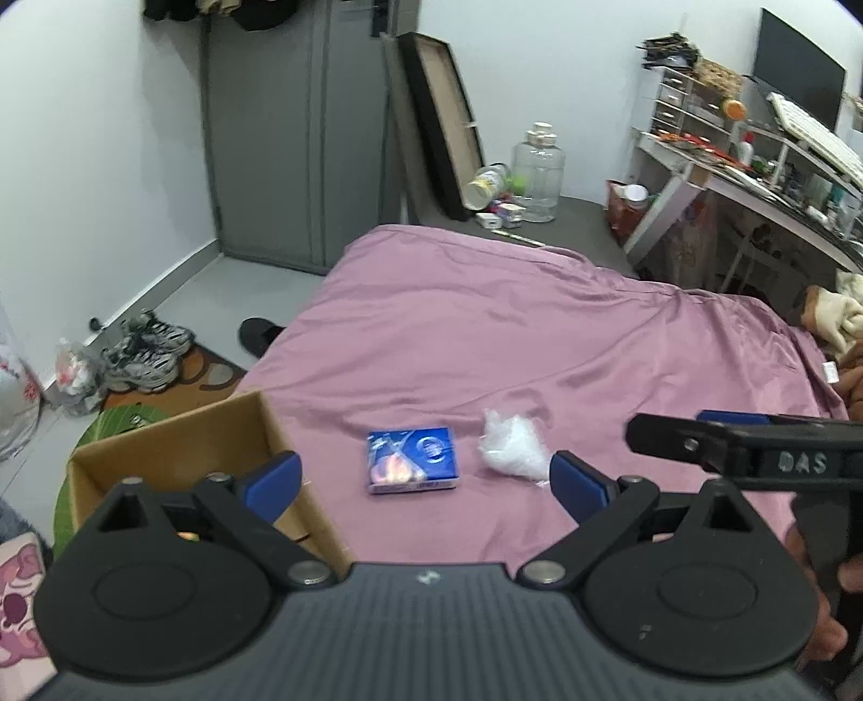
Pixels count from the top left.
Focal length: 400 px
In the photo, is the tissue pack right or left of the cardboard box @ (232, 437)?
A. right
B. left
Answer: A
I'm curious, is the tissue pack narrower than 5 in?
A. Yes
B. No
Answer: A
